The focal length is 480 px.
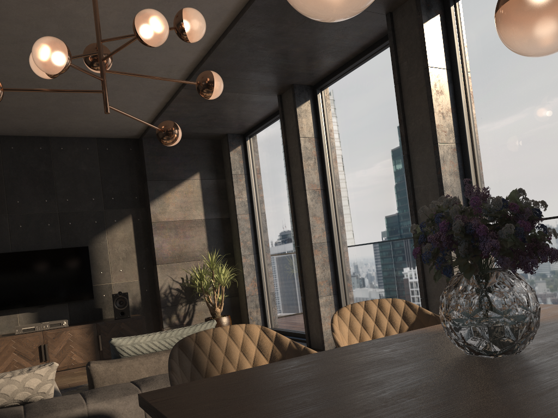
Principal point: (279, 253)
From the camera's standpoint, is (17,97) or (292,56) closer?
(292,56)

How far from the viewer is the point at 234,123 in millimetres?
6621

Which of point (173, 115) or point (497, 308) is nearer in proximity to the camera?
point (497, 308)

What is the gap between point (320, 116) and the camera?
17.9ft

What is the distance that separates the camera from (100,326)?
603 centimetres

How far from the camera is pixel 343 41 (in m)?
4.47

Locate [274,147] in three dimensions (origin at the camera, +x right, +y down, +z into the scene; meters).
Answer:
(-0.06, -1.43, 6.49)

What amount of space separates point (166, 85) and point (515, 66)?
11.1 ft

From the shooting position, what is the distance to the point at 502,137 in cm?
354

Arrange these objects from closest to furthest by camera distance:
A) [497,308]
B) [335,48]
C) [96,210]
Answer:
[497,308] < [335,48] < [96,210]

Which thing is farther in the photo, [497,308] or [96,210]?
[96,210]

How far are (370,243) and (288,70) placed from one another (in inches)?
78.0

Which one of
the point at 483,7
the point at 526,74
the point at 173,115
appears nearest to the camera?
the point at 526,74

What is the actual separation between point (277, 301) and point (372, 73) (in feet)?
11.1

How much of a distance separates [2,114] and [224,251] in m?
3.32

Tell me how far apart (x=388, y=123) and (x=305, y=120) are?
1.17 metres

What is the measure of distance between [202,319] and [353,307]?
5.29 metres

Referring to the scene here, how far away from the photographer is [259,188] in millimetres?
6989

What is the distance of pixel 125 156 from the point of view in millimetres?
6840

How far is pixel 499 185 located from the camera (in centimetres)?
360

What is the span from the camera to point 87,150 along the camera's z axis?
6.60m

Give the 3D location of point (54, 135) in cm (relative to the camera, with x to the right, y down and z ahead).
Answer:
(-297, -156, 636)

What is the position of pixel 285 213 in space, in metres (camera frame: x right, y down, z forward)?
(0.09, -0.53, 6.39)
